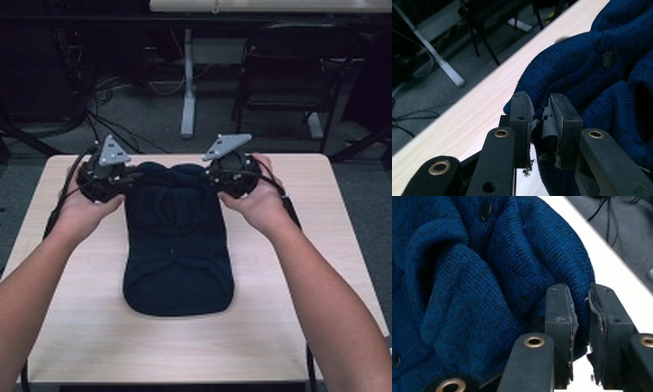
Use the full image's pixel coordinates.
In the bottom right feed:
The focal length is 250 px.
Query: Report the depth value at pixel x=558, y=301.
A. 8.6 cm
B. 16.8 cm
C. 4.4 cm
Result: A.
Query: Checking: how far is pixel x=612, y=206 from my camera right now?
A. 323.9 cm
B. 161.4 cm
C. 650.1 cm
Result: B.
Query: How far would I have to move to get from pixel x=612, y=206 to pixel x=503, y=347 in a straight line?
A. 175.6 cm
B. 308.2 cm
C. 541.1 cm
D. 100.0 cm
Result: A.
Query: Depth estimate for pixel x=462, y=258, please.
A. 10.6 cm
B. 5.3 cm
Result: A.
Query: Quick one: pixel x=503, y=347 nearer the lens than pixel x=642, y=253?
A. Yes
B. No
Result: A.
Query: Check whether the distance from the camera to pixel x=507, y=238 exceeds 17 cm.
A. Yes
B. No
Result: B.
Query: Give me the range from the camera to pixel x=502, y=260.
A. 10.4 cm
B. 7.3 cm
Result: A.
